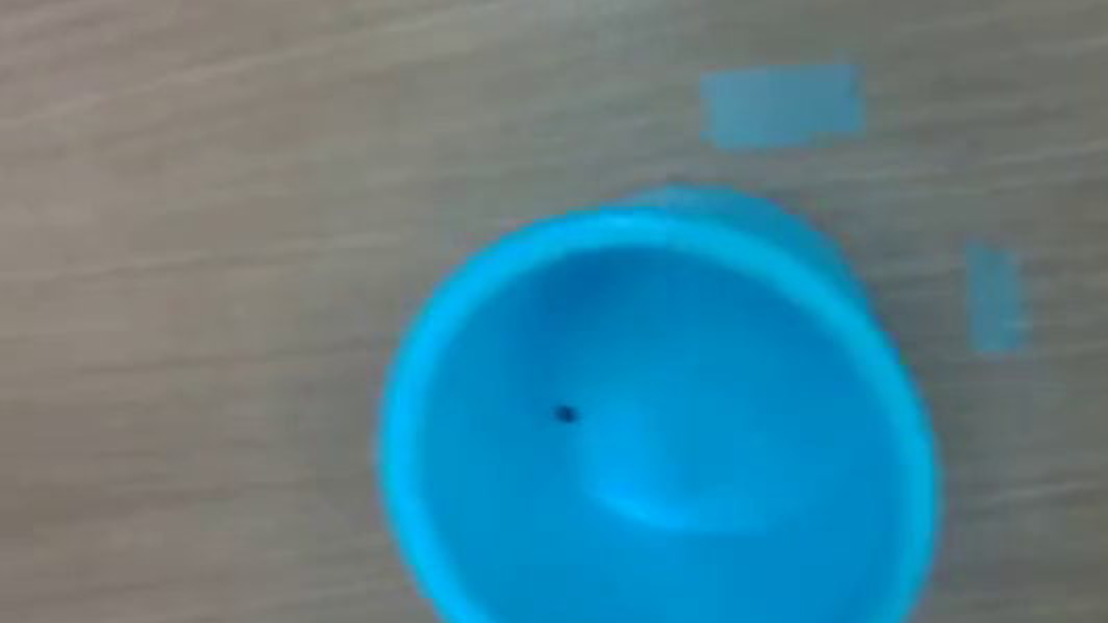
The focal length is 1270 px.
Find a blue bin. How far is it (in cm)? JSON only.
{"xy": [659, 449], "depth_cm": 29.8}
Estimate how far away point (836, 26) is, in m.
0.271
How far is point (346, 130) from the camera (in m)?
0.295
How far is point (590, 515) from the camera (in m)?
0.294
